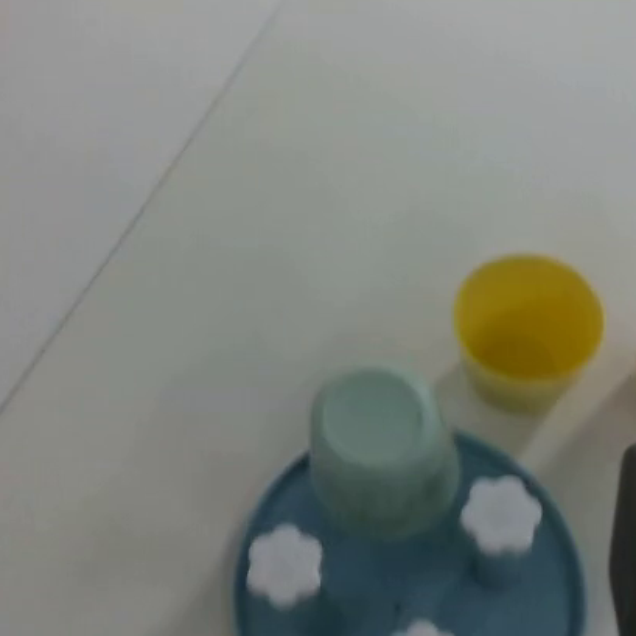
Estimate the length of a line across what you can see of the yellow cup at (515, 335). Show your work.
Real size ≈ 8.2 cm
Opposite edges: (474, 382), (573, 270)
Size in pixels = √((573 − 474)² + (382 − 270)²) = 149 px
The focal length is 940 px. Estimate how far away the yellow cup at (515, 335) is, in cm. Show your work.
Depth = focal length × real size / size in pixels = 940 × 8.2 / 149 = 51.7 cm
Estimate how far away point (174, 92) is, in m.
0.688
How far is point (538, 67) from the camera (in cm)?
69.8
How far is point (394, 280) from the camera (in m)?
0.618
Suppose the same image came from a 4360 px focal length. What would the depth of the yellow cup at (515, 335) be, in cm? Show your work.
Depth = focal length × real size / size in pixels = 4360 × 8.2 / 149 = 239.9 cm
